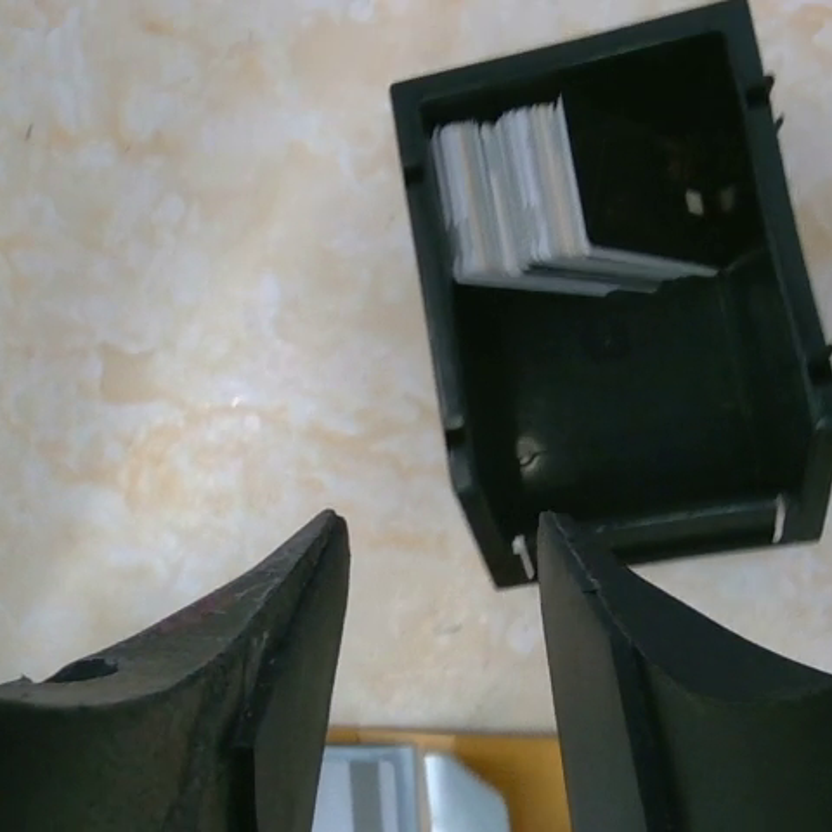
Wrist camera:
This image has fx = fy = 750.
> What is the current distance between the fingertips and the black square box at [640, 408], in meters?
0.177
